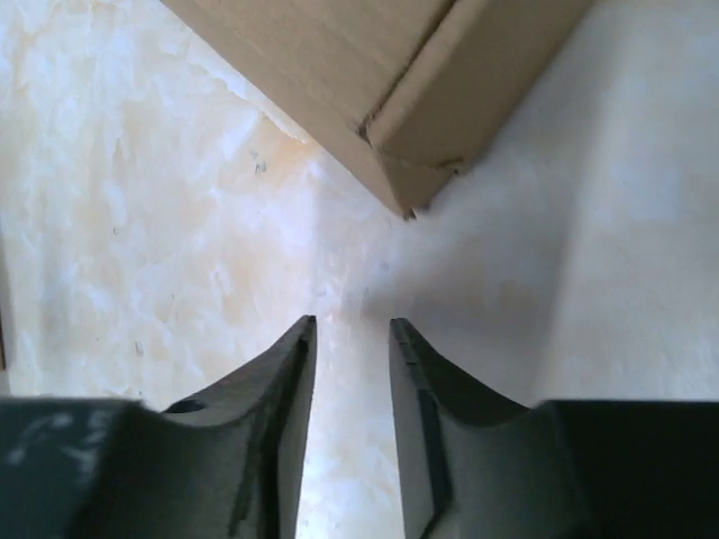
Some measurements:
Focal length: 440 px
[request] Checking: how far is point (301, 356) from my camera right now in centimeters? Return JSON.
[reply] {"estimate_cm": 12.1}
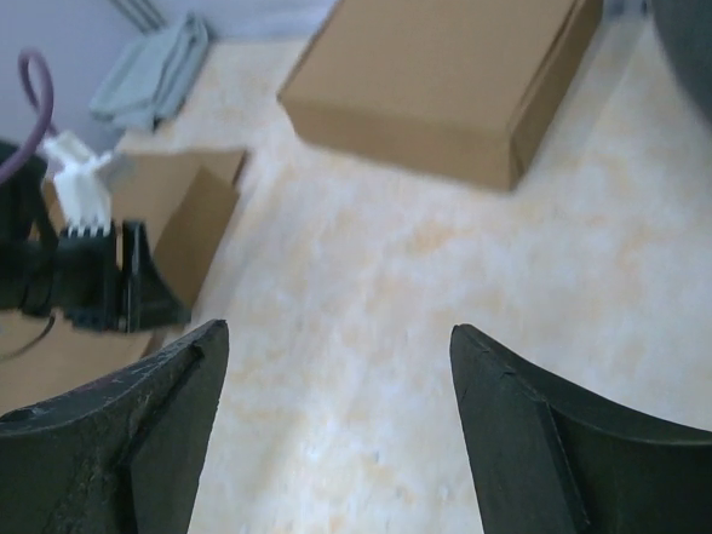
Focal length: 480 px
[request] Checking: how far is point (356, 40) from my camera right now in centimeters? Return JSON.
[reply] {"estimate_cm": 48.0}
